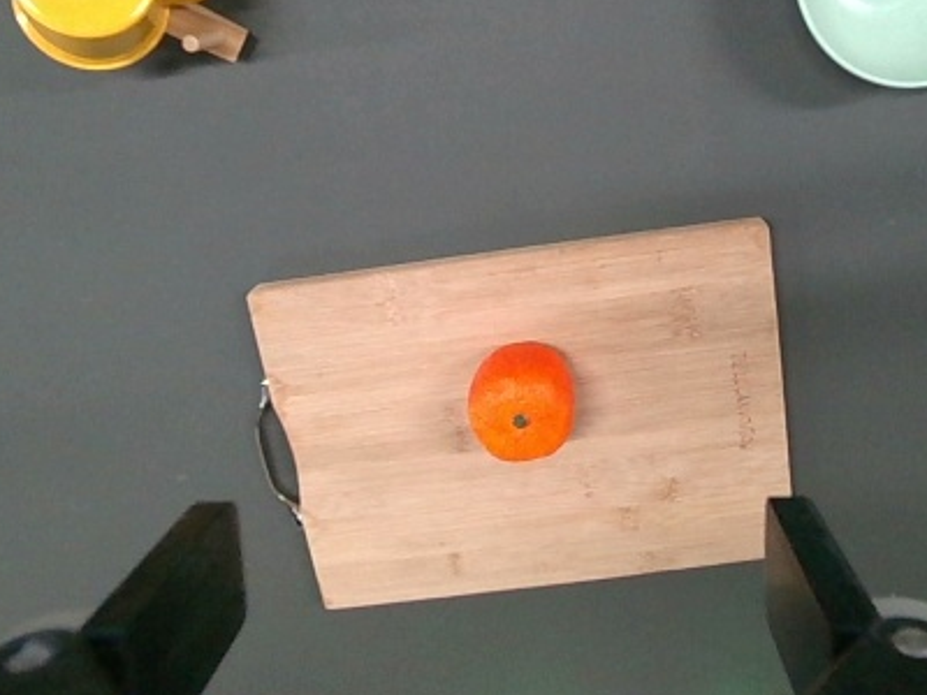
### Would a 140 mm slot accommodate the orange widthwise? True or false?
true

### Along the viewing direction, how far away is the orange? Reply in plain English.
It's about 525 mm away.

